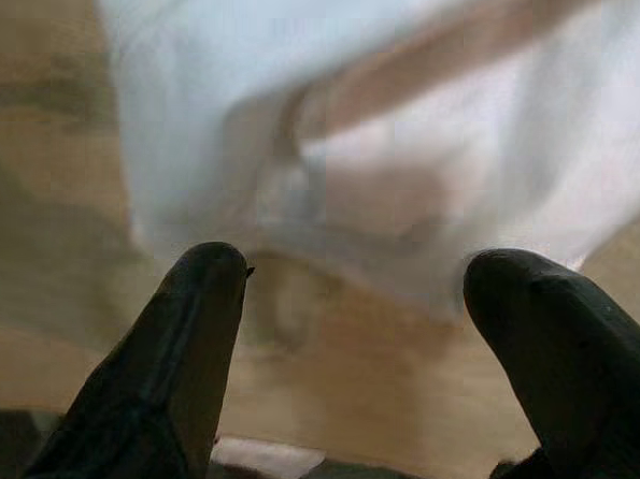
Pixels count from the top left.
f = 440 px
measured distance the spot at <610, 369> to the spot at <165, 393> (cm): 6.2
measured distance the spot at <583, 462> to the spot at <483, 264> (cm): 4.1
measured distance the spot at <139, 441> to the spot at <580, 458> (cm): 6.3
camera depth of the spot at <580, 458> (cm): 6.5
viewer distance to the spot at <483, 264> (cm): 9.4
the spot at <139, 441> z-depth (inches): 2.2
